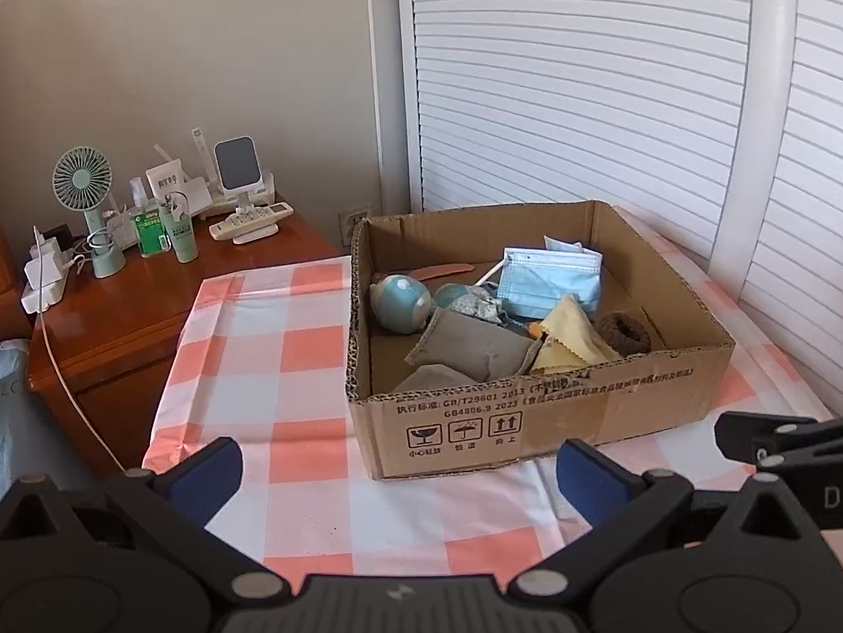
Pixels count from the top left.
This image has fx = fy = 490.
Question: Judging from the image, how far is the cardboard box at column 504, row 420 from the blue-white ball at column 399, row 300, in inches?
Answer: 5.5

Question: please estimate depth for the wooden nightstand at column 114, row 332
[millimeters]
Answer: 561

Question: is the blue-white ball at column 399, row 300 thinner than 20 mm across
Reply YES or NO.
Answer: NO.

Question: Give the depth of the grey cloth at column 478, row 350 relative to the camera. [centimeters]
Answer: 34.8

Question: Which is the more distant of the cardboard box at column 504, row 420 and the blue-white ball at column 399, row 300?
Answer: blue-white ball

